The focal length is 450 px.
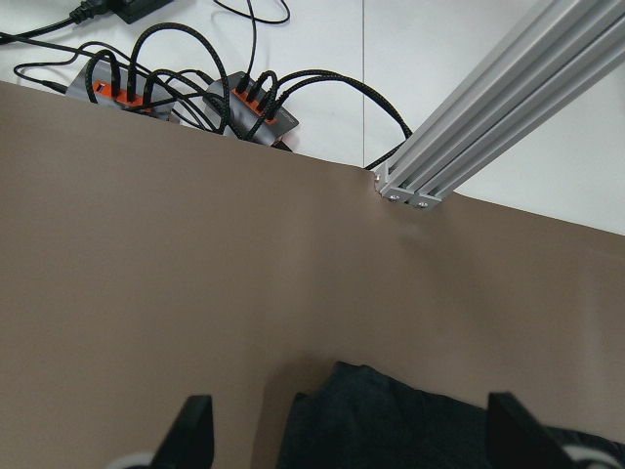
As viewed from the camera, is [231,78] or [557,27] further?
[231,78]

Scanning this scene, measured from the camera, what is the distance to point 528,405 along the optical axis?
1.376 ft

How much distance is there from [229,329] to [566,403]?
332 mm

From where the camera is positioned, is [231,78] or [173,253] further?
[231,78]

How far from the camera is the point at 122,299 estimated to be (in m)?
0.331

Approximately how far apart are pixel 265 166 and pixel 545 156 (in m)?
0.483

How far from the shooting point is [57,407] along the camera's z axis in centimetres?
28.8

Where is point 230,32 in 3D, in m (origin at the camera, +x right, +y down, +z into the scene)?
(-0.103, -0.257, 0.571)

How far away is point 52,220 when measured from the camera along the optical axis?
335 mm

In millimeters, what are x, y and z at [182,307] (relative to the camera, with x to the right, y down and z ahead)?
(-99, 53, 344)

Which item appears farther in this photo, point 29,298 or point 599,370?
point 599,370

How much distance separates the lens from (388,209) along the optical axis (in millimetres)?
452

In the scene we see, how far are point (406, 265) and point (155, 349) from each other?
9.32 inches

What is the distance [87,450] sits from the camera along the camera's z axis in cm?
28.3

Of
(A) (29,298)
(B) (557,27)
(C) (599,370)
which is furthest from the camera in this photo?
(C) (599,370)

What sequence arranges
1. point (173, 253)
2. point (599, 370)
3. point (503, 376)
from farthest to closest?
1. point (599, 370)
2. point (503, 376)
3. point (173, 253)

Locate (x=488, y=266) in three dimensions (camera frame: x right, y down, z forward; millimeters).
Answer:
(183, 31, 474)

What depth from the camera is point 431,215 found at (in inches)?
18.53

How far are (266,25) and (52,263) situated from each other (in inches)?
16.68

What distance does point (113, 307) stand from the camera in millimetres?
326

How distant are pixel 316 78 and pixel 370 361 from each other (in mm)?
280

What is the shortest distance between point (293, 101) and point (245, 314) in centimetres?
30.9

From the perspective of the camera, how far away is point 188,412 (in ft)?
0.390
